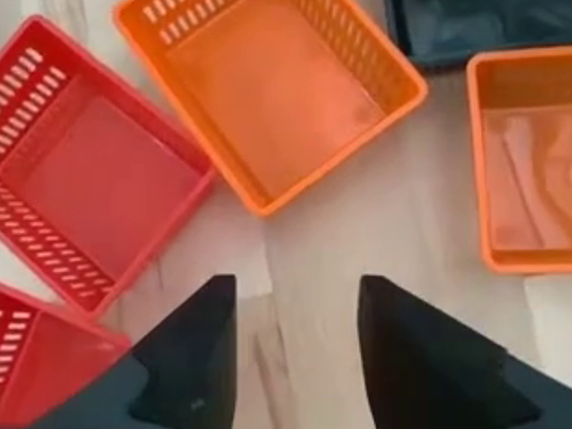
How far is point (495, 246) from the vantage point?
14.10 inches

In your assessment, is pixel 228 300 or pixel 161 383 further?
pixel 228 300

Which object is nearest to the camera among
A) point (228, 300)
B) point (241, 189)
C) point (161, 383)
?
point (161, 383)

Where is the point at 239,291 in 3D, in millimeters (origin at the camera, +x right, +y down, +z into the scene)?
(-29, 48, 371)

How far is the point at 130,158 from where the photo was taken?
390 millimetres

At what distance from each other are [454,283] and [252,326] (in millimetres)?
123

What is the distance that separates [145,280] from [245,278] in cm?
6.5

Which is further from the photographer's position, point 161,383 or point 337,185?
point 337,185

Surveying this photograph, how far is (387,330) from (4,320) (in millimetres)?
337

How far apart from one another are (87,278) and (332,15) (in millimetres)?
219

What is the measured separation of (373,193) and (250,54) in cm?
12.1

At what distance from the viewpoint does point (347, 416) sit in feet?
1.162

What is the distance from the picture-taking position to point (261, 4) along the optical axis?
394 millimetres

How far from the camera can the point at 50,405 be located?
0.377 meters

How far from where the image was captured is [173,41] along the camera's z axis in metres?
0.386

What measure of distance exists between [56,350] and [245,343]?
12.5cm

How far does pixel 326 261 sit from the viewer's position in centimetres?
36.8

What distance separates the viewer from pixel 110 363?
37.4 centimetres

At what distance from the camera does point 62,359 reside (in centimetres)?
37.8

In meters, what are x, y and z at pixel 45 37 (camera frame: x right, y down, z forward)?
(-0.149, -0.109, 0.356)

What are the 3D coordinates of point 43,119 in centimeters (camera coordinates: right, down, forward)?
(-16.3, -6.4, 38.8)

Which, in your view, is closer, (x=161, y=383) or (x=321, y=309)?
(x=161, y=383)

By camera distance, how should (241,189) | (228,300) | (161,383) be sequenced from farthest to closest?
1. (241,189)
2. (228,300)
3. (161,383)
